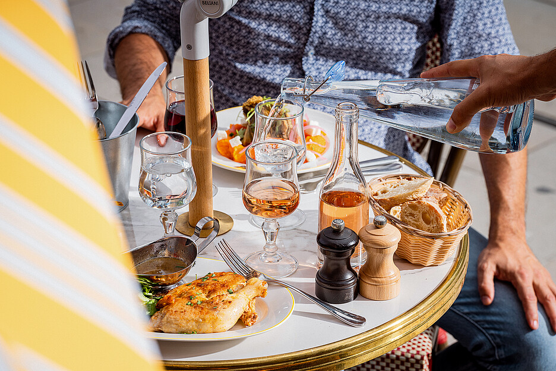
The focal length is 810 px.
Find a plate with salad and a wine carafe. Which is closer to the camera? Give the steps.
Plate with salad: at (243, 137), depth: about 113.3 cm
Wine carafe: at (420, 107), depth: about 95.5 cm
Depths: 95.5 < 113.3
Closer: wine carafe
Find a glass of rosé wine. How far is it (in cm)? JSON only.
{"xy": [271, 201], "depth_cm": 87.5}
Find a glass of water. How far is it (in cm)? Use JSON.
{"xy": [286, 131], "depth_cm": 100.8}
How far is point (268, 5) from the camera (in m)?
1.385
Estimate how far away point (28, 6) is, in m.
0.411
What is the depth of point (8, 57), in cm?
40.8
